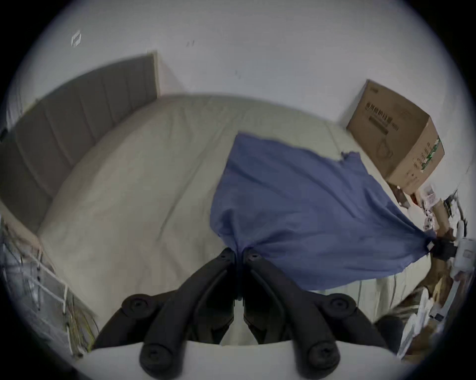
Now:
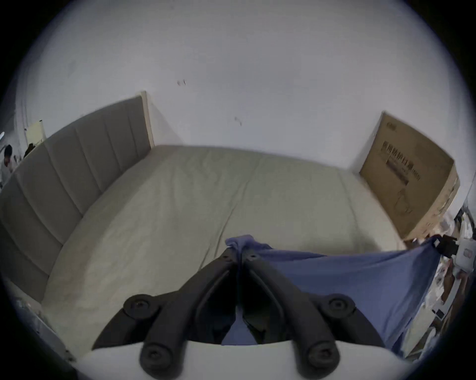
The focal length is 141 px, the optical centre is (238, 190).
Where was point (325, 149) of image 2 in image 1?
[313, 101]
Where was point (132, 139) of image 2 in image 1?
[143, 88]
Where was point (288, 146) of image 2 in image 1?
[280, 96]
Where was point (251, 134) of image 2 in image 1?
[248, 85]
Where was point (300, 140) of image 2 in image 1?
[291, 92]
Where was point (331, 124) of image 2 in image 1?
[317, 80]
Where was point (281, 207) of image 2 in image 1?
[272, 127]
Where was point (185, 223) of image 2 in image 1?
[196, 130]
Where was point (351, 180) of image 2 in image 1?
[336, 129]
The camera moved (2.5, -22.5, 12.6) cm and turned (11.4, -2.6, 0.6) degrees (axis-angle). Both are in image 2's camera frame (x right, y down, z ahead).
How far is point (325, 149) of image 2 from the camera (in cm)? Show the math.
Match in image 1: (313, 101)
Lens distortion: too large to triangulate
Depth ~ 75.9 cm
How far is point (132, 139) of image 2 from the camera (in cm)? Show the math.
Match in image 1: (143, 88)
Lens distortion: too large to triangulate
Depth ~ 62.2 cm
